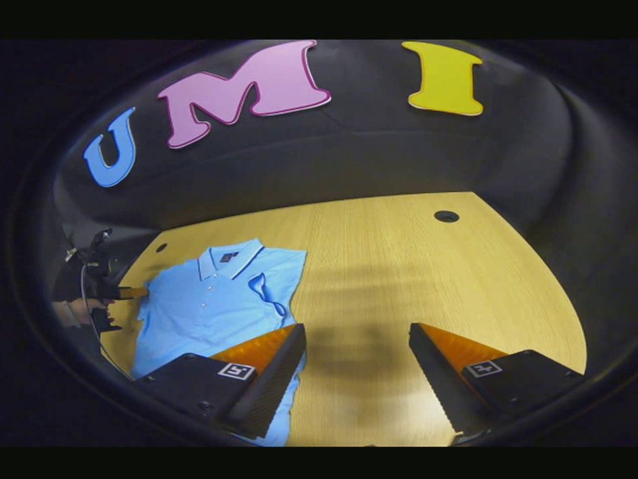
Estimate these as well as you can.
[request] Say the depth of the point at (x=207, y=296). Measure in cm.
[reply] Close to 34.7 centimeters.
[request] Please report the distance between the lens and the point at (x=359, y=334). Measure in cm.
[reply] About 23.7 centimeters from the camera.
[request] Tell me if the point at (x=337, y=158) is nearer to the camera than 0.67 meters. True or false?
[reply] true
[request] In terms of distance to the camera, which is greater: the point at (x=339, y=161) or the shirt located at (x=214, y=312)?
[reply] Looks like the point at (x=339, y=161).
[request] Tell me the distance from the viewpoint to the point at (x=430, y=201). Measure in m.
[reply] 0.455 meters.
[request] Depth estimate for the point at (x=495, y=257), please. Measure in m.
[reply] Estimated at 0.262 meters.
